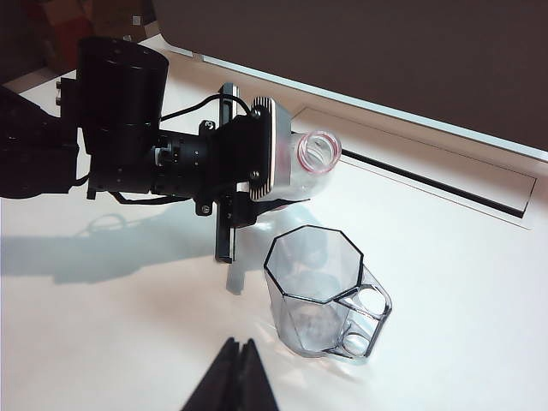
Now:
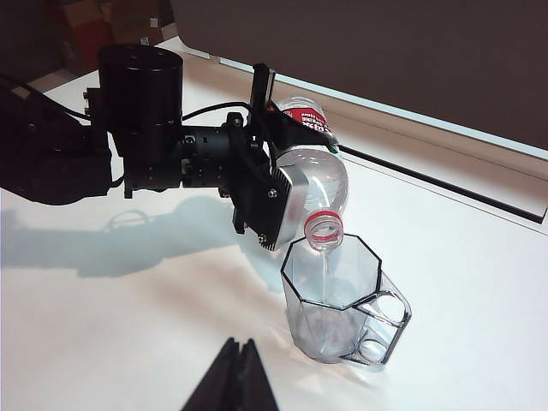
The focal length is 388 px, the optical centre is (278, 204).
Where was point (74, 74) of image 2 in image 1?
[54, 72]
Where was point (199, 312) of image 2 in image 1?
[184, 310]
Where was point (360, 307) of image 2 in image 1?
[341, 301]
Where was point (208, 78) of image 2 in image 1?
[191, 76]
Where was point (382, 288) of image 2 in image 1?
[363, 282]
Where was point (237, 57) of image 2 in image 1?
[220, 55]
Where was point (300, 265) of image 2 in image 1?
[283, 259]
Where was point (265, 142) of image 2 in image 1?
moved
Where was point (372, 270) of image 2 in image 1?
[354, 263]
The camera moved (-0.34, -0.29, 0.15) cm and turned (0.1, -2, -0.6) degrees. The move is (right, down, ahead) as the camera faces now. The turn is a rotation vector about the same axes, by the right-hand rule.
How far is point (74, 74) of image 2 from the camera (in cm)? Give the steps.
Same point in image 1: (54, 72)
Lens distortion: small
With the camera's turn undone = (54, 72) rotated by (-0.1, 2, 0.6) degrees = (73, 73)
Parallax in x = 73 - 74 = -1 px, too small to triangulate
Depth ≈ 275.7 cm
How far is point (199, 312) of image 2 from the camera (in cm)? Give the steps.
Same point in image 1: (184, 310)
Lens distortion: small
With the camera's turn undone = (184, 310) rotated by (-0.1, 2, 0.6) degrees = (197, 309)
Parallax in y = 309 - 312 = -3 px, too small to triangulate
Depth ≈ 40.4 cm
